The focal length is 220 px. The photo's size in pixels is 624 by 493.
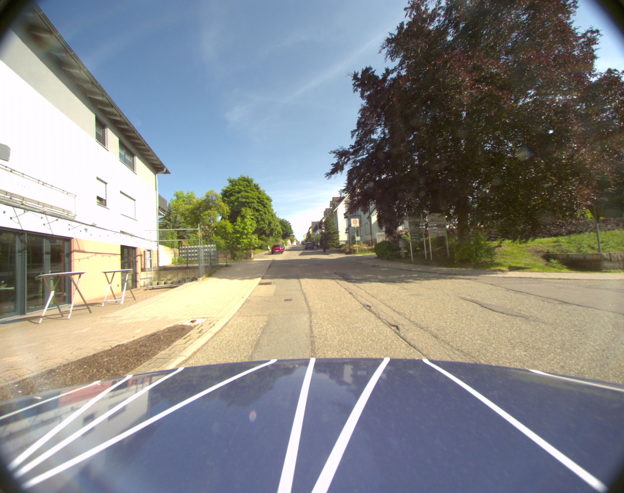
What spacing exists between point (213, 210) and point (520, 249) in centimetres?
2553

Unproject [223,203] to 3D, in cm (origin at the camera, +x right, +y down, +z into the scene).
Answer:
(-1004, -504, 2440)

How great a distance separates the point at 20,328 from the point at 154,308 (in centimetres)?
303

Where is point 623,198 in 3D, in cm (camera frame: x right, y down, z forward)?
(4759, -765, 3364)

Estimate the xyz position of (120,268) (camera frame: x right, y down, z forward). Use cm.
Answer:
(-992, 98, 1126)

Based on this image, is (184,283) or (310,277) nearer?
(310,277)

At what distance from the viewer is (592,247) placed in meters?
10.4

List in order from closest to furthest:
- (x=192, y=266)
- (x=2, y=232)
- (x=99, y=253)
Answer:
(x=2, y=232), (x=99, y=253), (x=192, y=266)

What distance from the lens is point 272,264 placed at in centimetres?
1779

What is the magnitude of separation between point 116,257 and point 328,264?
472 inches

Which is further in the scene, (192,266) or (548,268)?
(192,266)

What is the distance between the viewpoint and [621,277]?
8.29m

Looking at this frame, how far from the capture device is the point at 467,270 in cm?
1044

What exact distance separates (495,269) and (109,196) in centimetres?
1868

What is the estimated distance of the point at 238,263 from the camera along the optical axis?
60.5ft

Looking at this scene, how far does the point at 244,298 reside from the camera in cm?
675

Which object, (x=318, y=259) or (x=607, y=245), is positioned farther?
(x=318, y=259)

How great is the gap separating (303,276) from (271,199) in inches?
968

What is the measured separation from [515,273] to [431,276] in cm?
359

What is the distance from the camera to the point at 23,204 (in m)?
6.41

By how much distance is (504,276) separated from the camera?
9081mm

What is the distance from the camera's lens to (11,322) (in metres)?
6.06

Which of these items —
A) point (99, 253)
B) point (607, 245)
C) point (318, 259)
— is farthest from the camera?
point (318, 259)
